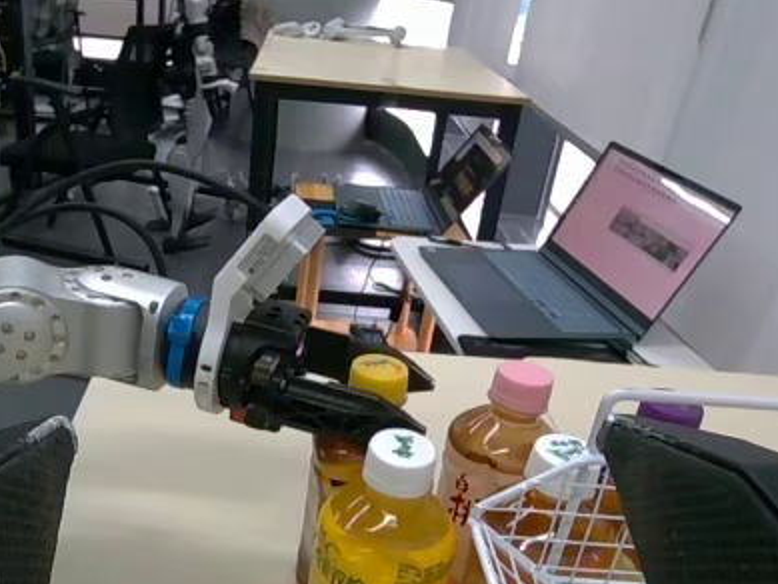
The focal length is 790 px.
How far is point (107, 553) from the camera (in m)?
0.478
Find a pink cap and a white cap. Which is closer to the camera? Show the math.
Pink cap: at (523, 385), depth ≈ 38.3 cm
White cap: at (403, 455), depth ≈ 32.6 cm
Comparison: 32.6 < 38.3
Closer: white cap
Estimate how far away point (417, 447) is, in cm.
33.1
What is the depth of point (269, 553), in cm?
48.9
